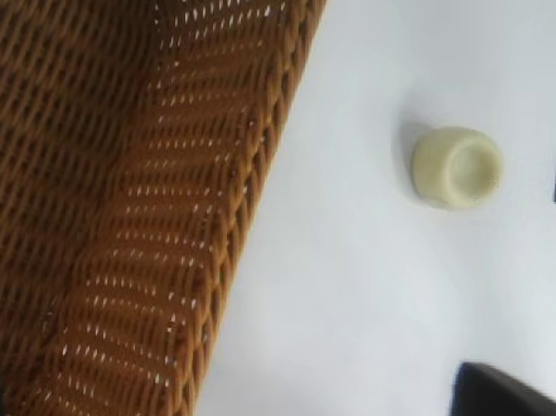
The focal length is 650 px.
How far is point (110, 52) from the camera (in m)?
0.302
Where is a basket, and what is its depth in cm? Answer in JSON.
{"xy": [227, 242], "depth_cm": 25.2}
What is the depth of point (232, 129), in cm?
27.1
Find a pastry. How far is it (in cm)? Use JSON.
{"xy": [457, 167], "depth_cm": 44.9}
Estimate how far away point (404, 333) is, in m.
0.464
